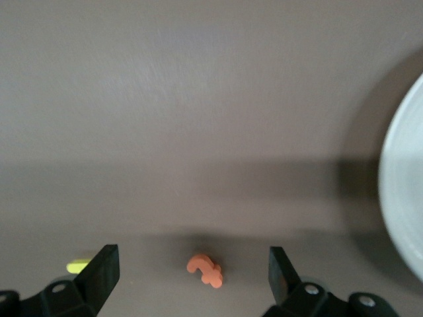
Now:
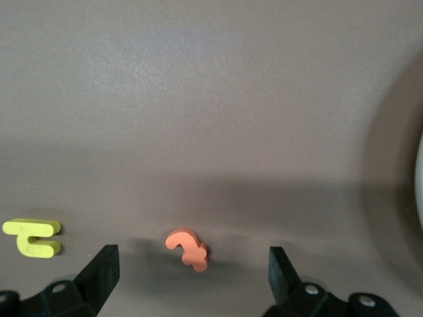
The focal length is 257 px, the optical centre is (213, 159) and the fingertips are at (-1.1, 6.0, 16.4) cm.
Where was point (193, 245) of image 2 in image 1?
[209, 268]
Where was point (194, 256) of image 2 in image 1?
[210, 276]
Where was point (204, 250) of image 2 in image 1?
[218, 271]
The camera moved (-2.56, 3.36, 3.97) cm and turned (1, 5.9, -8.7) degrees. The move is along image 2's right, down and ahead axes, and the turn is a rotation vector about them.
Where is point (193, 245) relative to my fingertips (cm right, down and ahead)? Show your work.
In image 1: (209, 268)
Lens distortion: small
Corrected for the turn = (209, 268) rotated by (-1, -5.9, 8.7) degrees = (165, 271)
Shift in x = 165 − 193 = -28 px
Pixels from centre = 165 − 213 = -48 px
Depth = (focal length × move right − pixels from centre × move ahead) ÷ shift = (257 × (-2.56) − (-48) × 3.97) ÷ (-28) = (-657.92 − (-190.56)) ÷ (-28) = -467.36 ÷ (-28) = 16.7 cm
Right of the camera = (x − centre x) × depth ÷ focal length = (193 − 213) × 16.7 ÷ 257 = -1.3 cm
Down from the camera = (y − centre y) × depth ÷ focal length = (245 − 159) × 16.7 ÷ 257 = 5.6 cm
From the fingertips = (right, down, depth) − fingertips = (-1.3, 5.6, 16.7) − (-1.1, 6.0, 16.4) = (-0.2, -0.4, 0.3) cm
Would closing now pinch that exact spot? yes
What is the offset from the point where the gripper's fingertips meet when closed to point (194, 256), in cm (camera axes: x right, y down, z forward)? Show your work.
In image 1: (210, 276)
Lens distortion: small
Corrected for the turn = (210, 276) rotated by (-1, -5.9, 8.7) degrees = (165, 279)
Shift in x = 165 − 194 = -29 px
Pixels from centre = 165 − 213 = -48 px
Depth = (focal length × move right − pixels from centre × move ahead) ÷ shift = (257 × (-2.56) − (-48) × 3.97) ÷ (-29) = (-657.92 − (-190.56)) ÷ (-29) = -467.36 ÷ (-29) = 16.1 cm
Right of the camera = (x − centre x) × depth ÷ focal length = (194 − 213) × 16.1 ÷ 257 = -1.2 cm
Down from the camera = (y − centre y) × depth ÷ focal length = (256 − 159) × 16.1 ÷ 257 = 6.1 cm
From the fingertips = (right, down, depth) − fingertips = (-1.2, 6.1, 16.1) − (-1.1, 6.0, 16.4) = (-0.1, 0.1, -0.3) cm
Would closing now pinch that exact spot? yes
